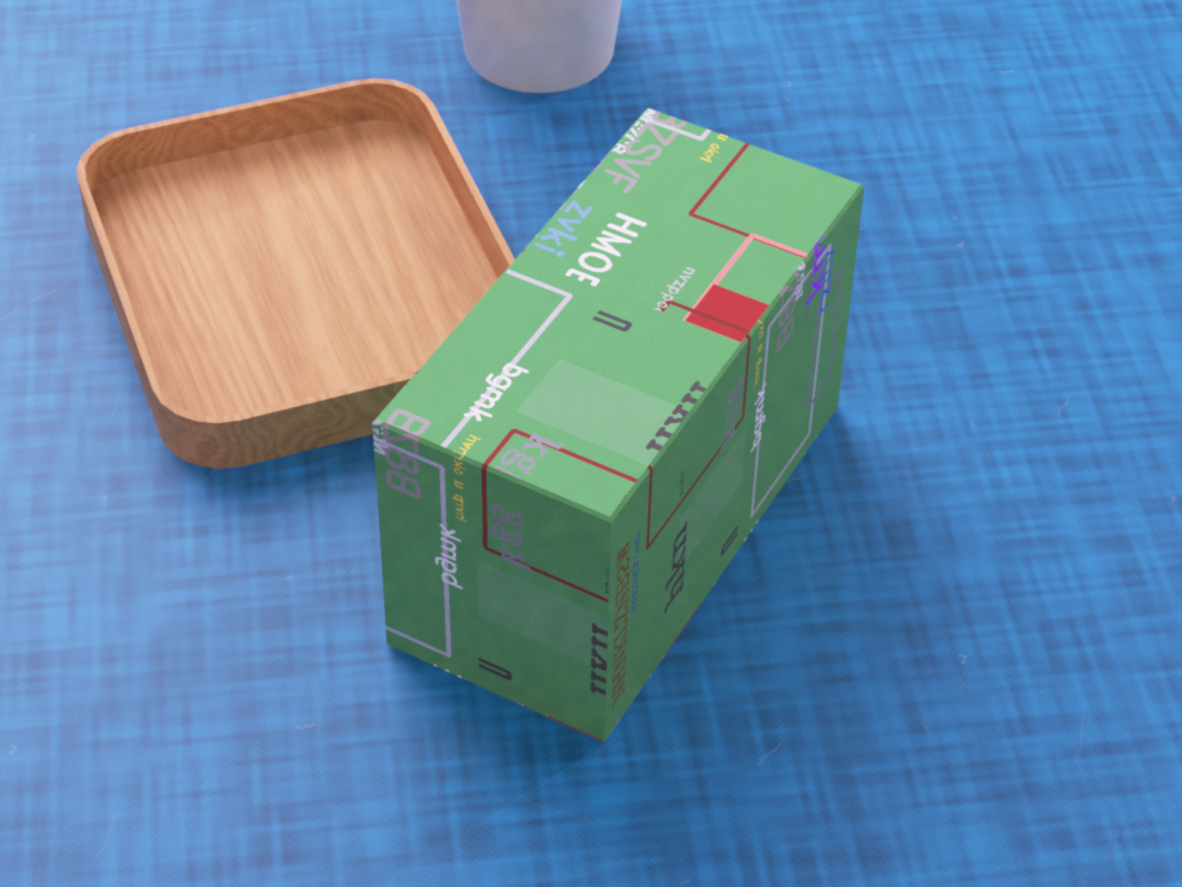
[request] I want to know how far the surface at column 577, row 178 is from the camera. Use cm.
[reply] 73.9 centimeters
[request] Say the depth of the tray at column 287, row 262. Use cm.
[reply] 70.7 centimeters
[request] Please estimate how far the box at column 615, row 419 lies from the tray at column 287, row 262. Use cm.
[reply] 17.7 centimeters
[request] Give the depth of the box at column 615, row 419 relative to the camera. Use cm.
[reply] 56.1 centimeters
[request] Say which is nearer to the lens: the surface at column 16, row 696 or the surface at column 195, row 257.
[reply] the surface at column 16, row 696
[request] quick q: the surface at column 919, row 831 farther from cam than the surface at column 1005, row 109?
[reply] nope
